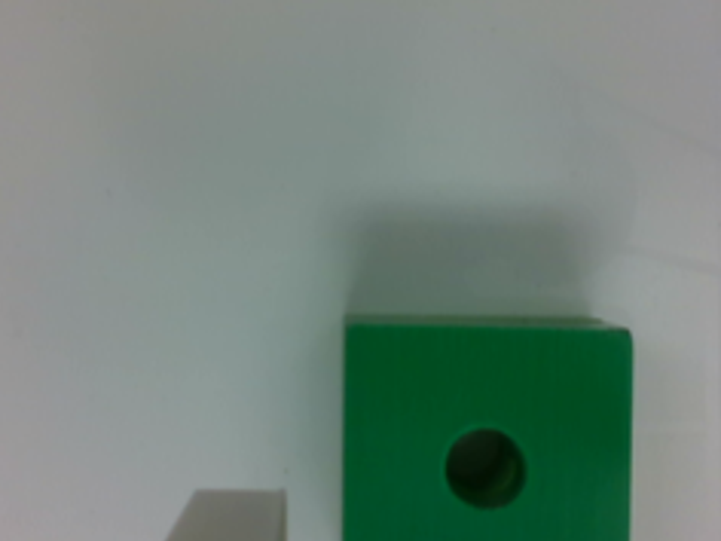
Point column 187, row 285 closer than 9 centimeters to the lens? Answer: no
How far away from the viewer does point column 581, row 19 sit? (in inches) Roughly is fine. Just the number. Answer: 9
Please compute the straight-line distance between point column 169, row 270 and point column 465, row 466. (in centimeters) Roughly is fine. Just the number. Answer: 8
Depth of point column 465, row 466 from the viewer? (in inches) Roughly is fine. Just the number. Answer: 9
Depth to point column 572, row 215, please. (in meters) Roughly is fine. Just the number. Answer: 0.22
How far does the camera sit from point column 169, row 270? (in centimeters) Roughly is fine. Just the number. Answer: 22
